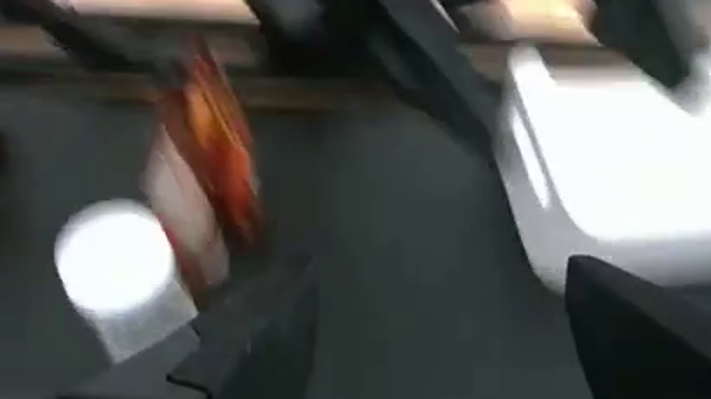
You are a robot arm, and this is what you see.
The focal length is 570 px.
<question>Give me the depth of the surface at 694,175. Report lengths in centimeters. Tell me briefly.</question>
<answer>The depth is 41.3 cm.</answer>
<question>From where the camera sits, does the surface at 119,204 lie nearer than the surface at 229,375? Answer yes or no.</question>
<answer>No.</answer>
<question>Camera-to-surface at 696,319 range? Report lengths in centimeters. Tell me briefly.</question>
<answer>Somewhere near 7.5 cm.</answer>
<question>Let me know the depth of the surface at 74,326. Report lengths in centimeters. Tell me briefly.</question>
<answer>About 34.0 cm.</answer>
